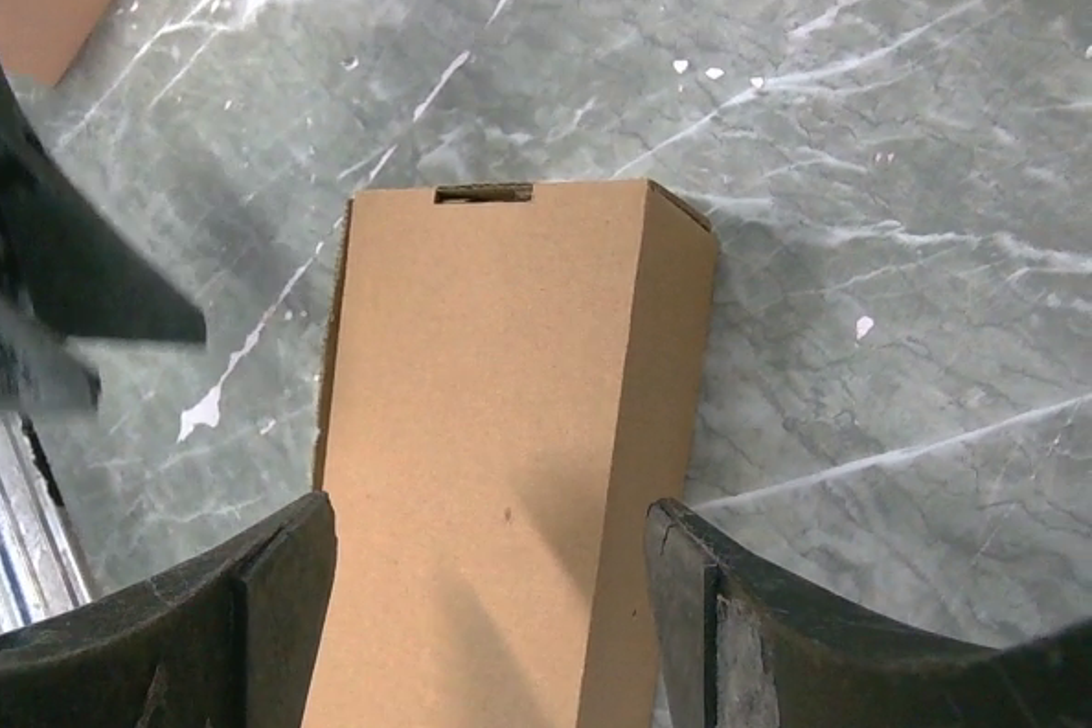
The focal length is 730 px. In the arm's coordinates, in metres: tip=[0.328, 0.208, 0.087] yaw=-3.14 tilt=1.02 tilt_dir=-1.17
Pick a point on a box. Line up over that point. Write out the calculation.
Box: at (513, 357)
Going straight down, the gripper lands at: (564, 495)
Error right in the picture ~ -0.014 m
Error up in the picture ~ 0.033 m
Picture right, in the arm's axes = (cos(yaw), sin(yaw)) = (cos(-3.14), sin(-3.14)) = (-1.000, -0.002)
Picture up, in the arm's axes = (-sin(yaw), cos(yaw)) = (0.002, -1.000)
Move = error right * picture right + error up * picture up = -0.014 * (-1.000, -0.002) + 0.033 * (0.002, -1.000) = (0.014, -0.033) m
New position = tip + move = (0.328, 0.208) + (0.014, -0.033) = (0.342, 0.175) m
Distance to move = sqrt(0.014**2 + (-0.033)**2) = 0.036 m
Lined up already (within 0.02 m)? 0.036 >= 0.02, so no
